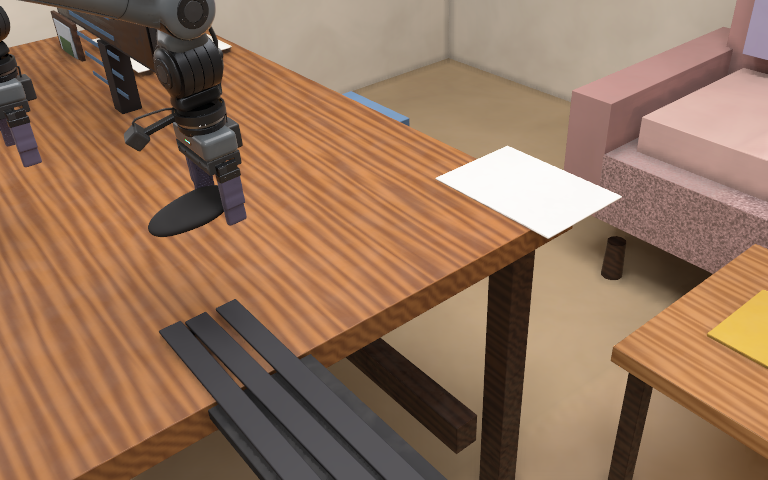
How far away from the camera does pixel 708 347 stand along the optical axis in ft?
4.791

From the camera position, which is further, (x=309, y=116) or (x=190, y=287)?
(x=309, y=116)

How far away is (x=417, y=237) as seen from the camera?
4.062 feet

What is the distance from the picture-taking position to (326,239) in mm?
1245

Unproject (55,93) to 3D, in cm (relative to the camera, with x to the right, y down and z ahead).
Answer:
(-83.2, -37.1, 185.2)

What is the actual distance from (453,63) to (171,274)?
3138mm

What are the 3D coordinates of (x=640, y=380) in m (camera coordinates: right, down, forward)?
(0.525, 0.288, 1.499)

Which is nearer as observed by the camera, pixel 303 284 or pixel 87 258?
pixel 303 284

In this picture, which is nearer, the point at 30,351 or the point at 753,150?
the point at 30,351

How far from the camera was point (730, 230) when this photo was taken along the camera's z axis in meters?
1.922

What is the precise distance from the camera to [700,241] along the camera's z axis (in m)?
2.008

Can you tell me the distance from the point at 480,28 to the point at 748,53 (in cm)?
176.9

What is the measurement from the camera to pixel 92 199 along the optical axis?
1393mm

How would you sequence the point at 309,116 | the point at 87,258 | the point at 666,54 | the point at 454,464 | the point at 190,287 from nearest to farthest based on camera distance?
1. the point at 190,287
2. the point at 87,258
3. the point at 309,116
4. the point at 454,464
5. the point at 666,54

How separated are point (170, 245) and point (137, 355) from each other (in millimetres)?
275

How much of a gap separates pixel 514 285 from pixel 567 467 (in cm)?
64.9

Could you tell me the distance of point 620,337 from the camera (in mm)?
2143

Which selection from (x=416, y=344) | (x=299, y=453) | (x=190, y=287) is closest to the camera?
(x=299, y=453)

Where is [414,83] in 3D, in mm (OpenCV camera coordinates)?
(160, -820, 3833)

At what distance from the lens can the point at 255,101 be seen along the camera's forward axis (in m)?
1.755

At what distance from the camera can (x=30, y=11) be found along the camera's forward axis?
2.675 metres

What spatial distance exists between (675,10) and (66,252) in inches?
102.17

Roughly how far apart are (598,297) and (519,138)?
1.142 m
